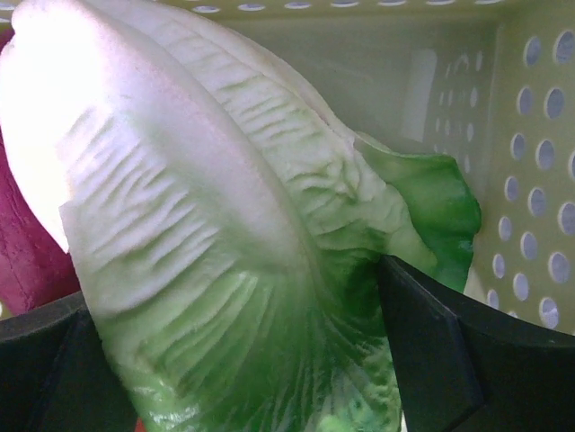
- point (499, 202) range from camera (centimeters): 15
- point (384, 352) depth estimate (centimeters): 12
- viewer distance to point (154, 131) (centimeters): 8
- point-to-point distance point (331, 94)–point (384, 352) (centimeters): 10
- estimated depth of point (355, 241) (centimeters): 12
- 3D distance between point (154, 131) and point (355, 241) (centimeters): 6
- estimated depth of point (247, 274) (centimeters): 9
